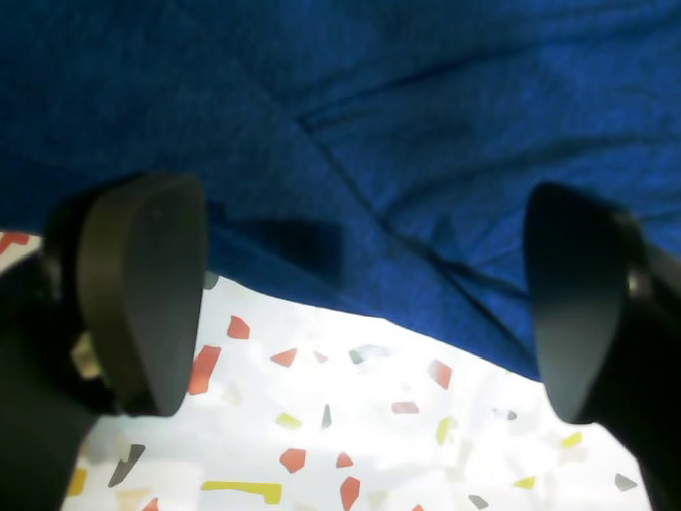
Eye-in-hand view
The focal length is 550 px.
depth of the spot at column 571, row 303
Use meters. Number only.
0.085
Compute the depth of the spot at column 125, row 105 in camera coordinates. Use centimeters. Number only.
16.6
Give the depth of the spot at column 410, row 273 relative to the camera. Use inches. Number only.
7.4
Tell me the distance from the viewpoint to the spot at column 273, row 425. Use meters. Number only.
0.207
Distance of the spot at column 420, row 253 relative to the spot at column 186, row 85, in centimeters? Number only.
9.0
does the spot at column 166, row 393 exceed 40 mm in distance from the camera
Yes
